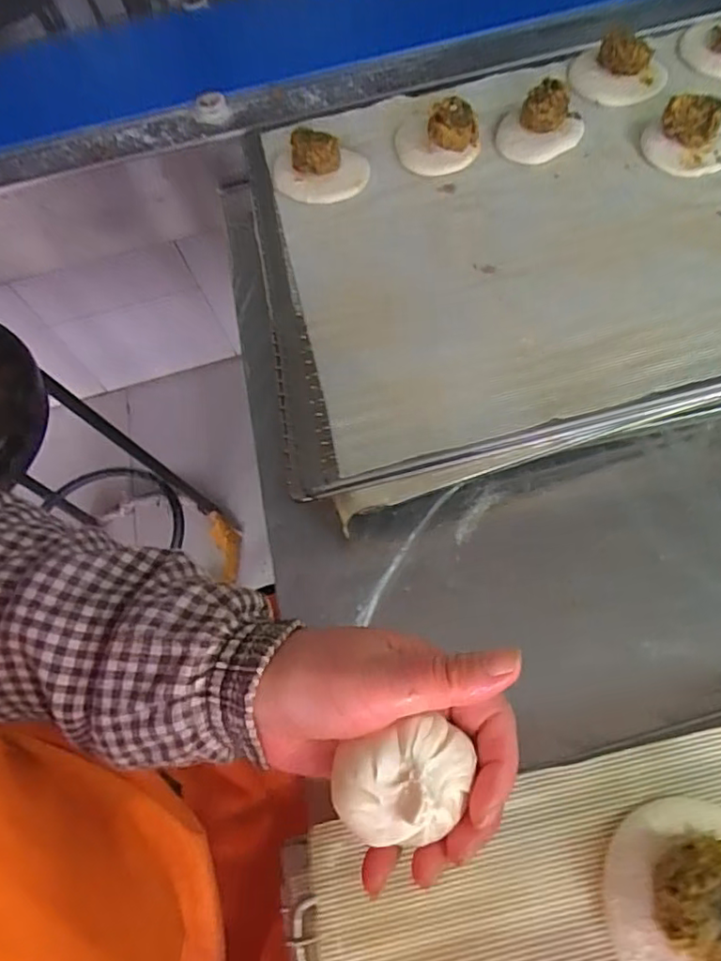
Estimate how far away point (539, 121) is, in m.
0.503
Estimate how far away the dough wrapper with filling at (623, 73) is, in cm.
54.9
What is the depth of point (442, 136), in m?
0.502
